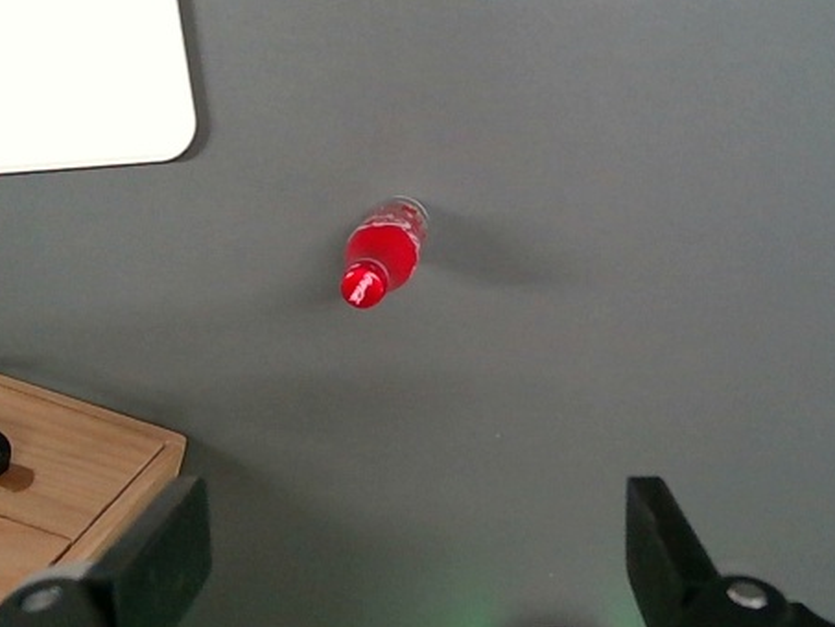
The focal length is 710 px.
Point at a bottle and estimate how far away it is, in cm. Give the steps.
Position in the image: (382, 253)
Endpoints: (349, 242), (416, 263)
Size in the image = sqrt((416 - 349)^2 + (263 - 242)^2) = 70 px
True size ≈ 5.1 cm
Depth = focal length * true size / size in the image = 710 * 5.1 / 70 = 51.7 cm
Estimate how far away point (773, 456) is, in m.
0.655
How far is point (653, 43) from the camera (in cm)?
57.0
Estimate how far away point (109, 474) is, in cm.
57.6
